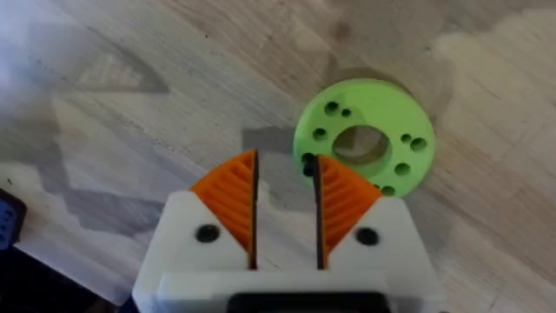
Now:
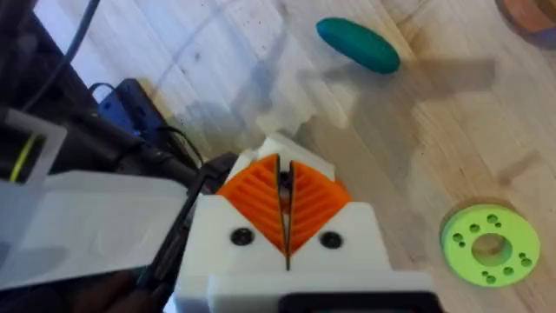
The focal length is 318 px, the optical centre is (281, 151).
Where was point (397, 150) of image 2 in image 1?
[172, 47]
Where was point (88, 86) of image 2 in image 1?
out of view
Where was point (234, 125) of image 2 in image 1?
out of view
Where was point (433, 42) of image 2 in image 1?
out of view
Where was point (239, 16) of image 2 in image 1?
out of view
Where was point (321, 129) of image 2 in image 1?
[65, 60]
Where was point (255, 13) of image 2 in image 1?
out of view
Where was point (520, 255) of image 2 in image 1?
[404, 138]
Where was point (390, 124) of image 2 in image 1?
[140, 9]
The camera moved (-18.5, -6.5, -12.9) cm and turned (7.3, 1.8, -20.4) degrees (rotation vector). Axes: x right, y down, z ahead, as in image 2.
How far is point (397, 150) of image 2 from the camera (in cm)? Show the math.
Same point in image 1: (172, 47)
Lens distortion: small
With the camera's turn undone = (172, 47) rotated by (-7.3, -1.8, 20.4) degrees = (200, 57)
Shift in x = 200 − 397 = -197 px
Pixels from centre = 200 − 281 = -81 px
Depth = (focal length × move right − pixels from centre × move ahead) / shift = (318 × (-18.5) − (-81) × (-12.9)) / (-197) = (-5883 − 1044.9) / (-197) = -6927.9 / (-197) = 35.2 cm
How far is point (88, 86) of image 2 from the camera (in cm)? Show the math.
Same point in image 1: out of view, so can't triangulate
Estimated depth ≈ 43.1 cm
